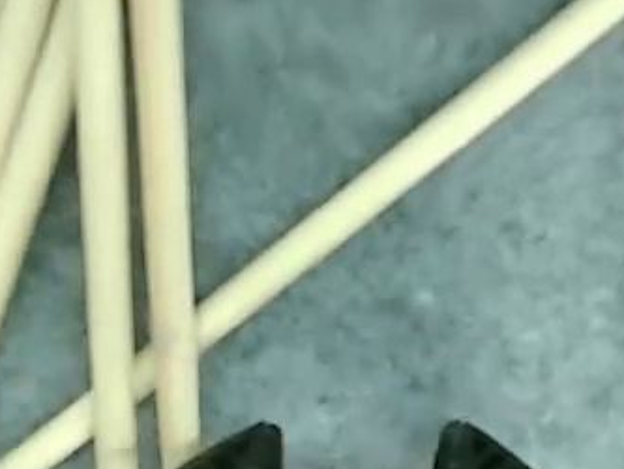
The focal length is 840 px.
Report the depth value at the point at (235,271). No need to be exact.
About 5 inches.

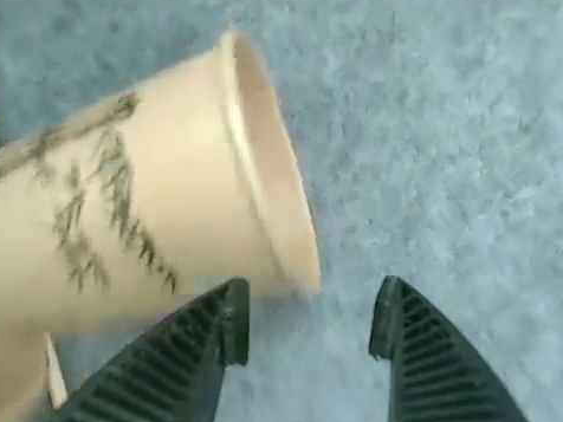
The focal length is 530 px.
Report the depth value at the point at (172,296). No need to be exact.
About 6 inches.

